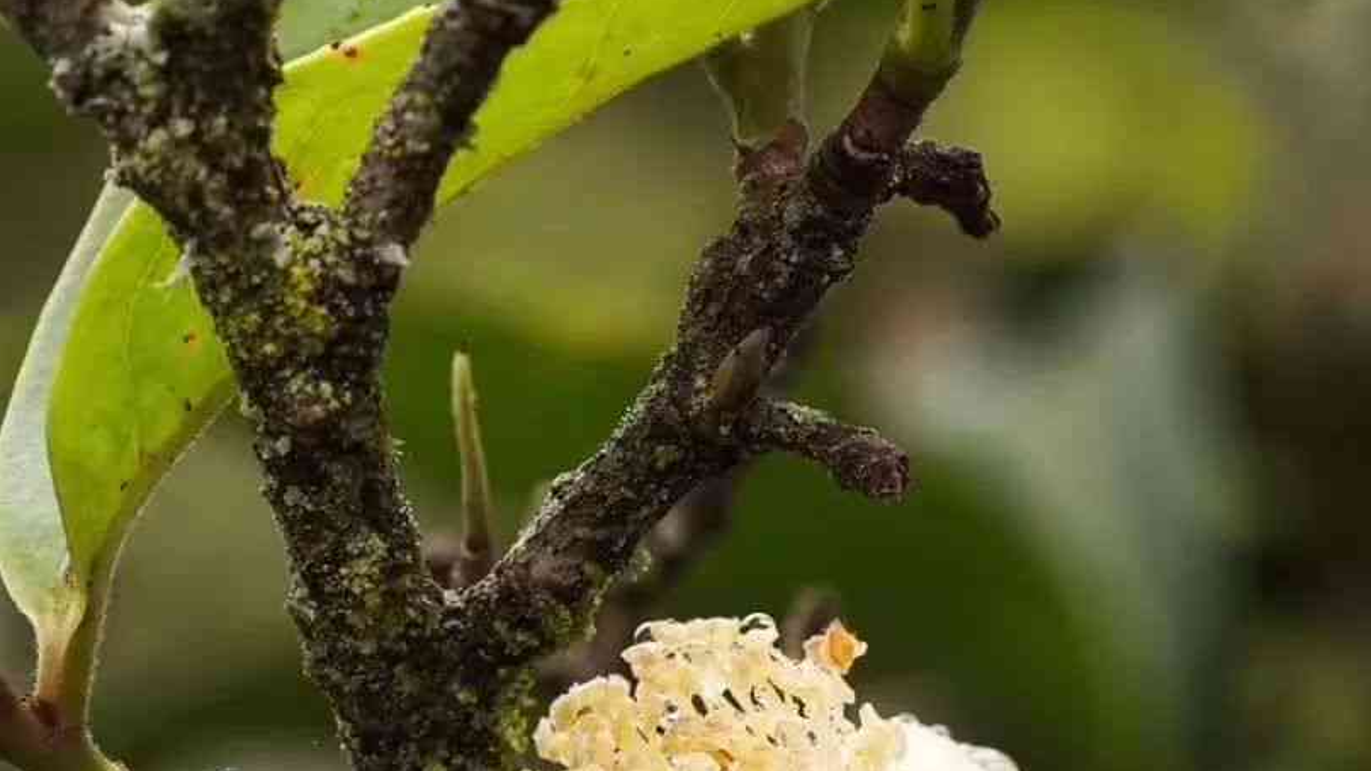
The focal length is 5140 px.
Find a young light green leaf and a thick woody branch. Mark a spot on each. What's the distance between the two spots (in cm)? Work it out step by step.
Young light green leaf: pixel (330, 111), depth ≈ 23.4 cm
Thick woody branch: pixel (714, 384), depth ≈ 22.9 cm
Offset across the image ≈ 2.1 cm
Depth offset = 23.4 - 22.9 = 0.5 cm
Straight-line distance = sqrt(offset across the image^2 + depth offset^2) = sqrt(2.1^2 + 0.5^2) = 2.2 cm
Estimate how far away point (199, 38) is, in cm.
21.5
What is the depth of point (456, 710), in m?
0.236
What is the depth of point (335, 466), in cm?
22.7
